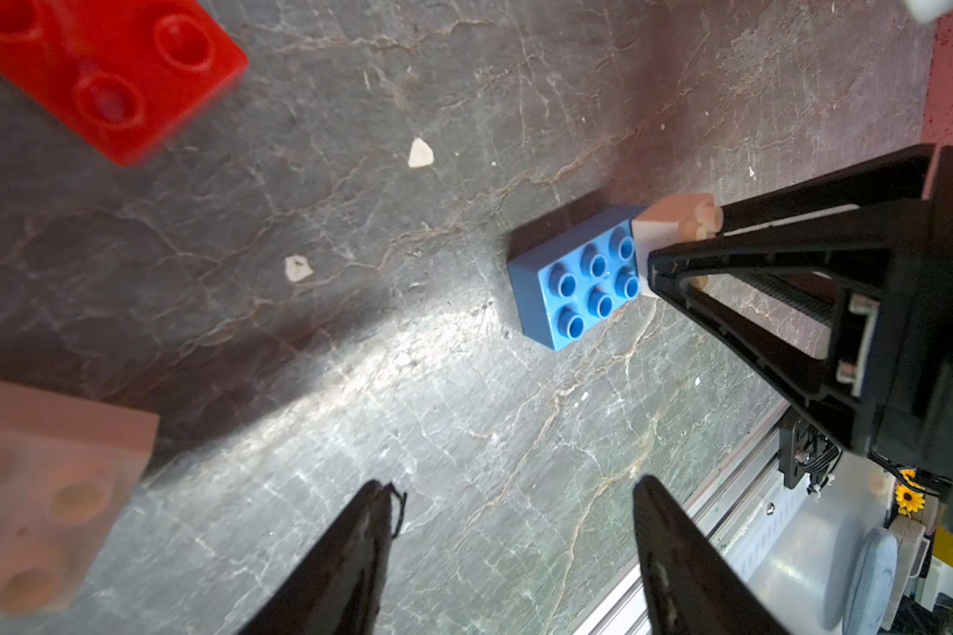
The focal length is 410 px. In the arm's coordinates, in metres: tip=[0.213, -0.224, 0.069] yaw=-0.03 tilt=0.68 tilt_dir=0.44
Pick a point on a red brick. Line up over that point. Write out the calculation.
Red brick: pixel (86, 30)
Going straight down, the gripper lands at: (411, 398)
Gap right in the picture ≈ -0.064 m
Gap up in the picture ≈ 0.092 m
Picture right, in the arm's axes = (cos(yaw), sin(yaw)) = (cos(-0.03), sin(-0.03)) = (1.000, -0.030)
Picture up, in the arm's axes = (-sin(yaw), cos(yaw)) = (0.030, 1.000)
Move = gap right * picture right + gap up * picture up = -0.064 * (1.000, -0.030) + 0.092 * (0.030, 1.000) = (-0.061, 0.094) m
New position = tip + move = (0.213, -0.224) + (-0.061, 0.094) = (0.152, -0.130) m
Distance to move = sqrt((-0.061)^2 + 0.094^2) = 0.112 m
Already lined up (within 0.02 m)? 0.112 >= 0.02, so no
